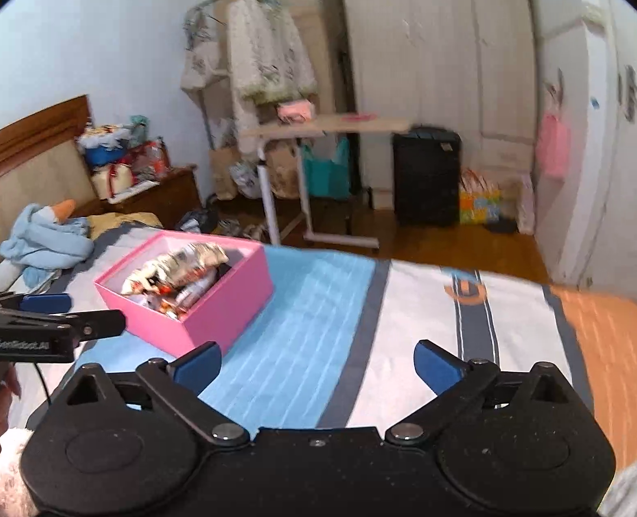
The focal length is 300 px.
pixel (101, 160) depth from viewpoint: 103.3 cm
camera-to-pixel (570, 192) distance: 92.7 cm
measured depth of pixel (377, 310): 48.6 cm
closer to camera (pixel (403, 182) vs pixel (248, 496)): pixel (248, 496)
